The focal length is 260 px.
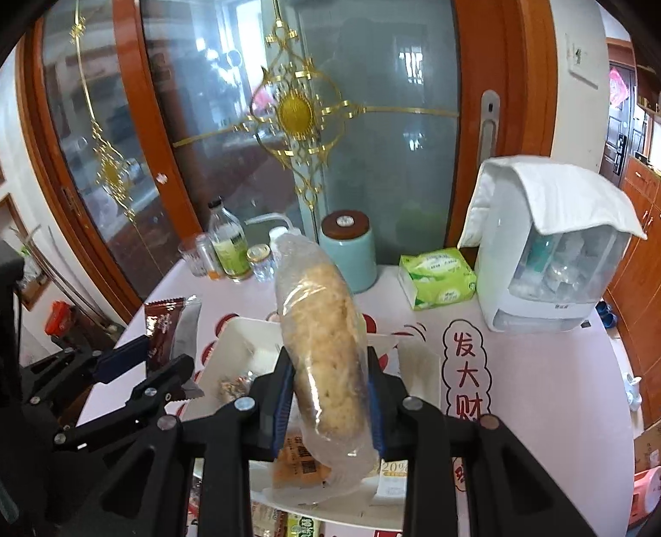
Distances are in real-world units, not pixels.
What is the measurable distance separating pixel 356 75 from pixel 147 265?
967mm

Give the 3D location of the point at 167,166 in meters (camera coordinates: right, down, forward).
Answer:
(-0.384, -0.249, 0.502)

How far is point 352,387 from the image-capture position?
0.09 meters

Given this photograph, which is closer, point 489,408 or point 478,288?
point 489,408

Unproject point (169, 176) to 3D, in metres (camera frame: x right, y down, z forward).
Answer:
(-0.384, -0.230, 0.518)

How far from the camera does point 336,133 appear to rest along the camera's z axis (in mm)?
440

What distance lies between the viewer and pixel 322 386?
0.09 meters

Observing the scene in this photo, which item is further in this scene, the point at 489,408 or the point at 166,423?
the point at 489,408

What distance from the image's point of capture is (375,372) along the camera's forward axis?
0.306 ft

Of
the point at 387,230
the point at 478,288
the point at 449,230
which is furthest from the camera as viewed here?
the point at 387,230

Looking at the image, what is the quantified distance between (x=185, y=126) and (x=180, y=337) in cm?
51.7

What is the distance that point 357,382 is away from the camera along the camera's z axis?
92mm

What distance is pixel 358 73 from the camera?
1.177 ft

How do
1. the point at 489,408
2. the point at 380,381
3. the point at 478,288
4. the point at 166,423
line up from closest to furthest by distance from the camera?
the point at 166,423, the point at 380,381, the point at 489,408, the point at 478,288

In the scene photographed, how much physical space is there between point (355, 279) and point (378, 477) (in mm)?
346

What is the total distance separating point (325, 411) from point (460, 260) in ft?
1.47

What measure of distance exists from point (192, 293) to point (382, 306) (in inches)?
17.63

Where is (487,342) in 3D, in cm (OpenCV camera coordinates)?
(28.0, 12.8, 39.2)

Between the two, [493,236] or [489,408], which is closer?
[489,408]

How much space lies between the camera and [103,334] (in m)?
1.08

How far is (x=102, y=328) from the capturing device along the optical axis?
1.11m

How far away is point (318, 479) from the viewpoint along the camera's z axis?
0.23 meters

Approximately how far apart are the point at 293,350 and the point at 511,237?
1.142 feet
